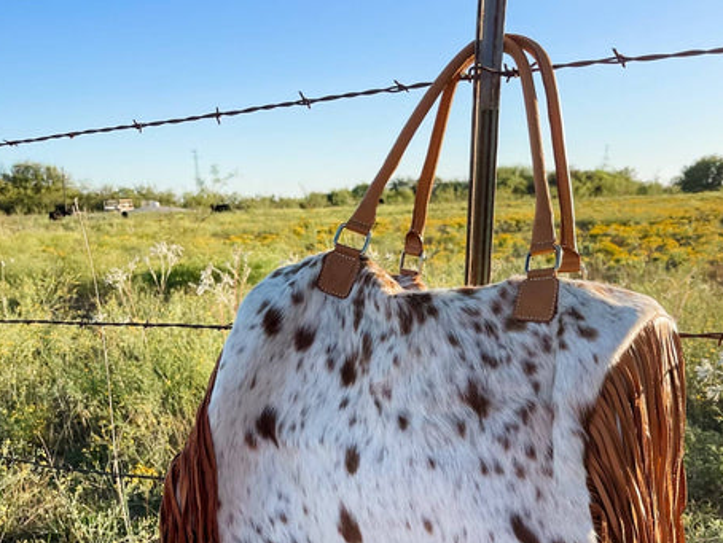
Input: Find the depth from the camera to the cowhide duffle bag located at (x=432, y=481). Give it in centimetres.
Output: Around 149 cm.
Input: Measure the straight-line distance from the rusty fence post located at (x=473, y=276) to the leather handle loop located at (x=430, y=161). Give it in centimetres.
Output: Around 19 cm.
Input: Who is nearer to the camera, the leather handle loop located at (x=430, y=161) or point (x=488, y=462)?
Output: Point (x=488, y=462).
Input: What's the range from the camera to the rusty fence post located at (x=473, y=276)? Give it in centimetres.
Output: Around 178 cm.
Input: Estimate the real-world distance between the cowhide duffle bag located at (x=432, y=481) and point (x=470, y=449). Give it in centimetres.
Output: Around 7 cm.
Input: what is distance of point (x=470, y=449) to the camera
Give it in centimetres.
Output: Around 146 cm.
